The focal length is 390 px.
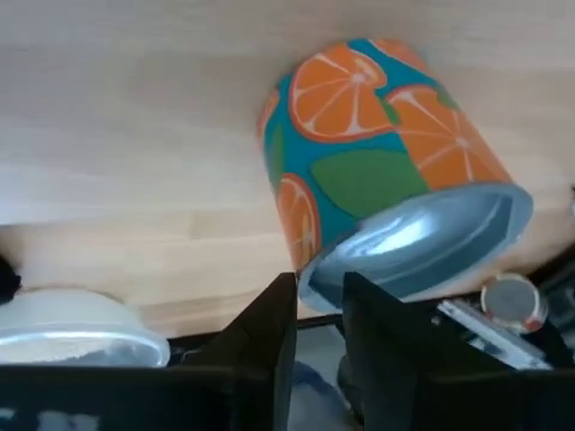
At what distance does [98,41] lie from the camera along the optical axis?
9.6cm

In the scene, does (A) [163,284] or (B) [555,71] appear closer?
(B) [555,71]

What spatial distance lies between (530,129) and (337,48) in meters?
0.112

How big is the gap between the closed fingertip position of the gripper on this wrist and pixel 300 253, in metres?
0.016

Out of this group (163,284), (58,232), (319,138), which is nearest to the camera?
(319,138)

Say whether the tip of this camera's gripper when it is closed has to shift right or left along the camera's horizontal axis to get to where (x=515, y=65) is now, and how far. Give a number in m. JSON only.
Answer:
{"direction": "right", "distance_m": 0.073}

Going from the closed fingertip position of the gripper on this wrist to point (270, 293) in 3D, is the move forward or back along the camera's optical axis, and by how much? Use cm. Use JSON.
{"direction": "back", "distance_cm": 2.0}

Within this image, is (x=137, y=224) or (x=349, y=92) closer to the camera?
(x=349, y=92)

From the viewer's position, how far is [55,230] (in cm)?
21.9

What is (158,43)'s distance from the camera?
0.330 feet

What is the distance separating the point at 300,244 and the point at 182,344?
13.86 inches

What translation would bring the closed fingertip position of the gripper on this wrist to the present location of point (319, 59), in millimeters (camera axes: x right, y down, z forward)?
(1, -65, 2)

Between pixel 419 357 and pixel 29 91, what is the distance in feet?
0.374

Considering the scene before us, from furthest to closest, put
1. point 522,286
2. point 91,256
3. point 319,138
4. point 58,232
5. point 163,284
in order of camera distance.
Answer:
point 522,286, point 163,284, point 91,256, point 58,232, point 319,138

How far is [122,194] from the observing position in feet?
0.477

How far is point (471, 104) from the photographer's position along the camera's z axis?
150mm

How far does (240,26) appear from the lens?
0.102 meters

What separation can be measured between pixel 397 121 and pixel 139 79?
0.071 meters

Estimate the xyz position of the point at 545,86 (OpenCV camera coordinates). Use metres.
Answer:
(0.100, -0.050, 0.151)

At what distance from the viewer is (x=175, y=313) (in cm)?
35.2

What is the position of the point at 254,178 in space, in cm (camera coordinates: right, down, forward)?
(-1.3, -1.4, 15.5)

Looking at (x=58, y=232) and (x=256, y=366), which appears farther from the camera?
(x=58, y=232)

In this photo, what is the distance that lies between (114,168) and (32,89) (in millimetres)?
36

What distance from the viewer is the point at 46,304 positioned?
9.51 inches

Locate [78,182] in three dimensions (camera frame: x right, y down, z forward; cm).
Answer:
(-7.3, -1.2, 13.4)

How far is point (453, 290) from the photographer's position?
50.1 centimetres

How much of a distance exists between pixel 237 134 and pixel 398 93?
0.186 feet
